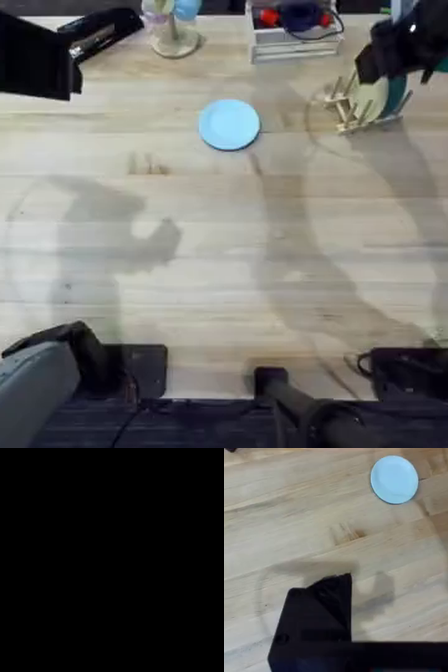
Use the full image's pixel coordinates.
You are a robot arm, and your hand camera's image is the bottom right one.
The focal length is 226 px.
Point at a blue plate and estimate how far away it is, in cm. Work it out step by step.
Location: (394, 479)
Opposite edges: (369, 480), (419, 480)
Size in pixels = 419 - 369 = 50 px
Real size ~ 11.8 cm
Depth = focal length * real size / size in pixels = 226 * 11.8 / 50 = 53.3 cm
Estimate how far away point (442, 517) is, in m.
0.547
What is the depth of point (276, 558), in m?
0.481
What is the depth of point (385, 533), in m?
0.522
